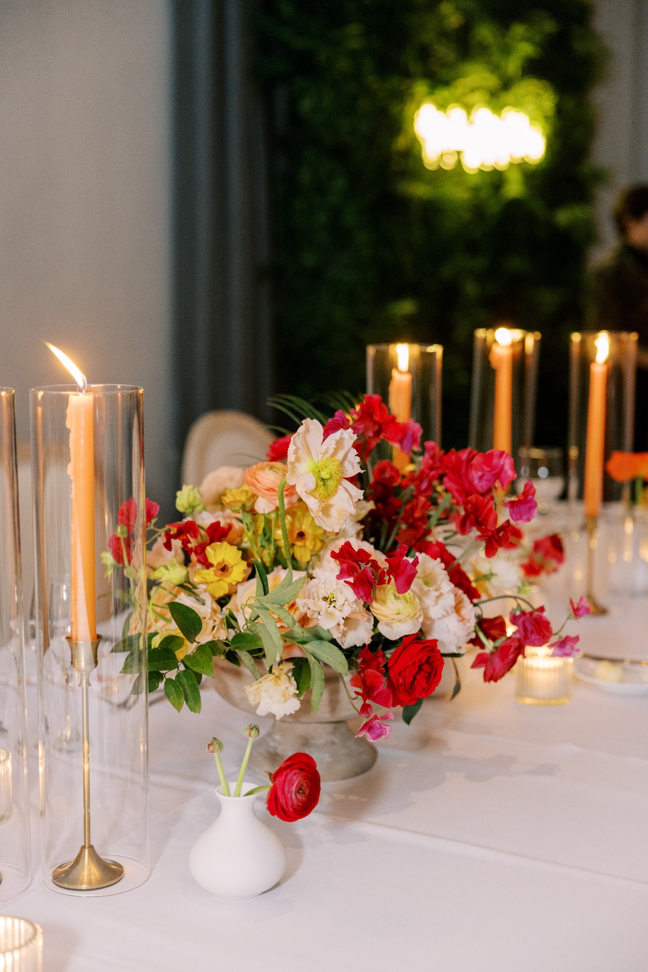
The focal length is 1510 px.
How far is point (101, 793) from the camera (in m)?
1.261
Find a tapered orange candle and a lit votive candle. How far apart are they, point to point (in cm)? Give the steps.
Tapered orange candle: pixel (82, 502), depth ~ 119.3 cm
Lit votive candle: pixel (543, 678), depth ~ 174.5 cm
Difference across the image ~ 49.2 cm
Depth difference = 174.5 - 119.3 = 55.2 cm
Straight-line distance = sqrt(difference across the image**2 + depth difference**2) = sqrt(49.2**2 + 55.2**2) = 73.9 cm
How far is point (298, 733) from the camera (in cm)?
149.0
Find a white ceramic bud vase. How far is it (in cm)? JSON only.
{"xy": [237, 850], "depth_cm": 125.0}
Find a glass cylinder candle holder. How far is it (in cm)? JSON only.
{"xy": [93, 636], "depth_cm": 122.9}
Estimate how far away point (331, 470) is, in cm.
134.0
